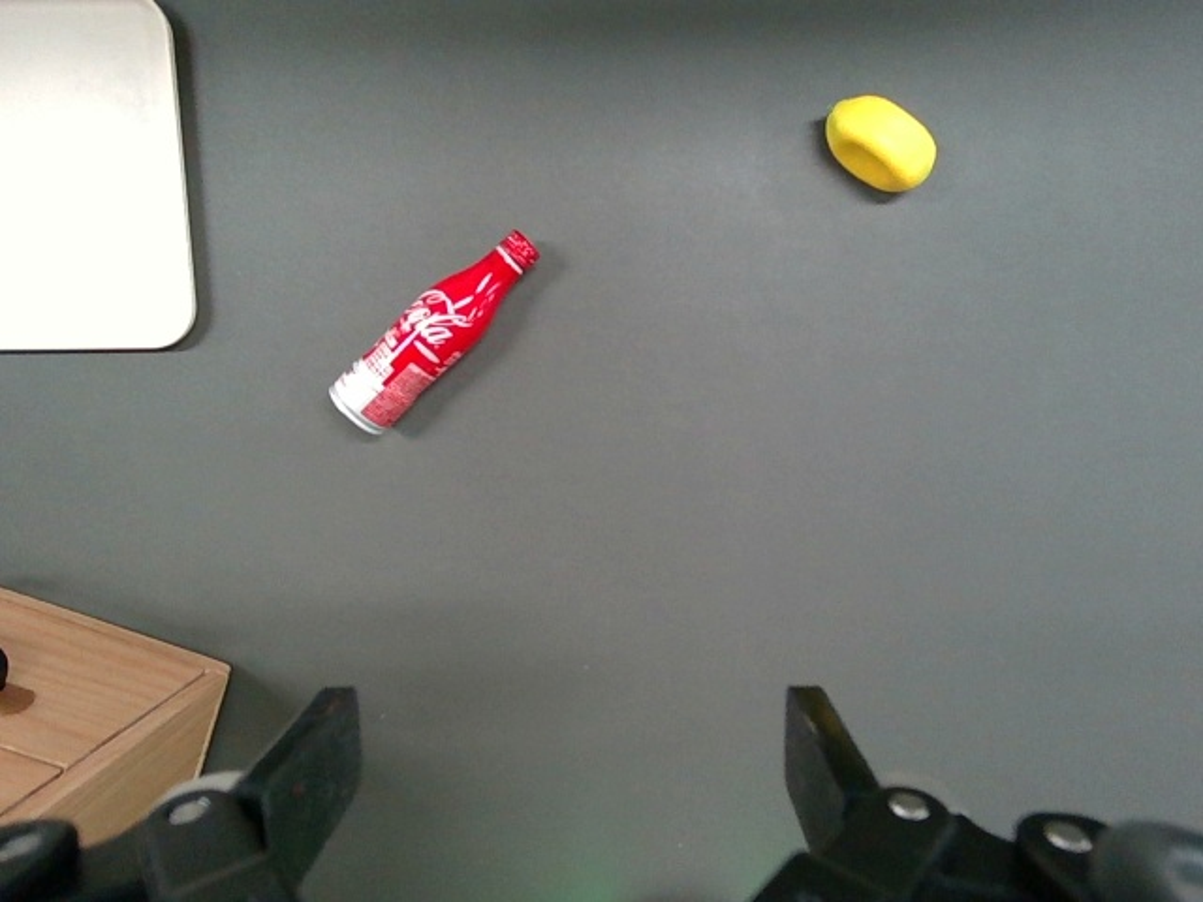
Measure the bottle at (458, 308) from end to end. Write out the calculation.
Physical size ≈ 18.7 cm
Edges: (349, 418), (527, 240)
Apparent size = √((527 - 349)² + (418 - 240)²) = 252 px
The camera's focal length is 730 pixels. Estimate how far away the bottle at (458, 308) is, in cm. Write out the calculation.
Depth = focal length · physical size / apparent size = 730 · 18.7 / 252 = 54.2 cm
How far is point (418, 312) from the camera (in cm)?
52.9
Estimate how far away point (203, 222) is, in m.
0.57
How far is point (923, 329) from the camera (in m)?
0.58
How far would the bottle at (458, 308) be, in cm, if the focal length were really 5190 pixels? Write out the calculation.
Depth = focal length · physical size / apparent size = 5190 · 18.7 / 252 = 385.1 cm
